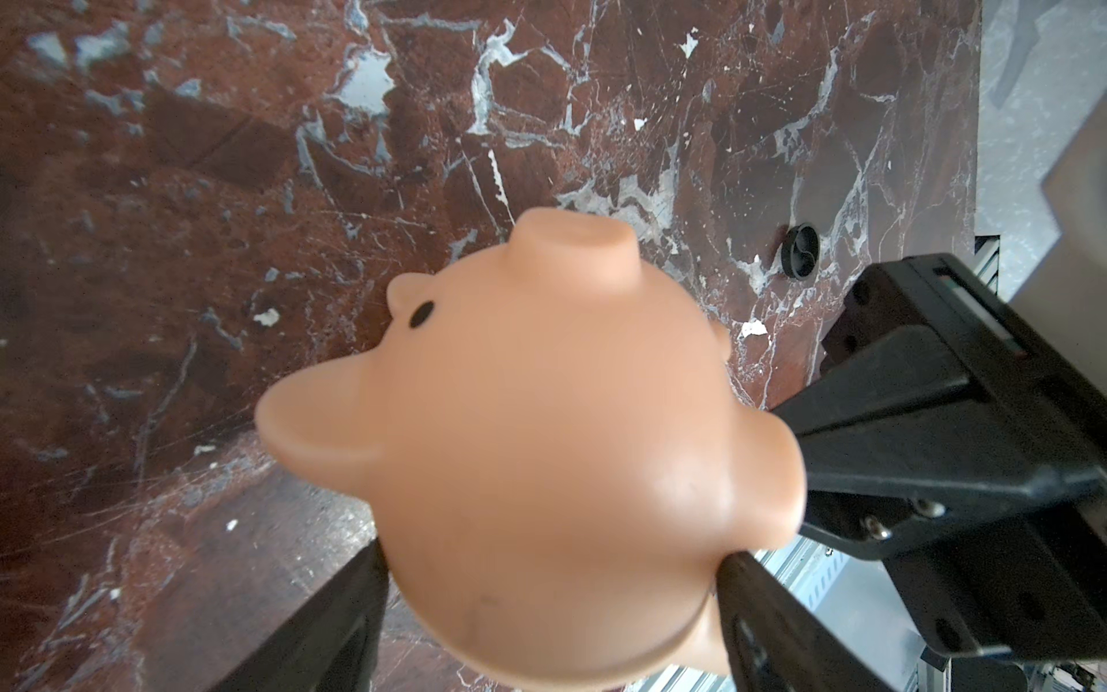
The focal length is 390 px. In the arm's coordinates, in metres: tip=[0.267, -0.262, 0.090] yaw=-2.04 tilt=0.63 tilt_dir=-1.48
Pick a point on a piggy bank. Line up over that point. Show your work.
Piggy bank: pixel (609, 414)
Going straight down, the gripper lands at: (551, 564)
Error right in the image ≈ -0.001 m
Error up in the image ≈ 0.042 m
Image right, in the arm's axes = (cos(yaw), sin(yaw)) = (cos(-2.04), sin(-2.04)) = (-0.452, -0.892)
Image up, in the arm's axes = (-sin(yaw), cos(yaw)) = (0.892, -0.452)
Move = error right × image right + error up × image up = -0.001 × (-0.452, -0.892) + 0.042 × (0.892, -0.452) = (0.038, -0.018) m
Target = tip + move = (0.267, -0.262) + (0.038, -0.018) = (0.305, -0.280) m
Length of the move = √(0.038² + (-0.018)²) = 0.042 m
Lined up before the move (within 0.02 m)? 0.042 ≥ 0.02, so no
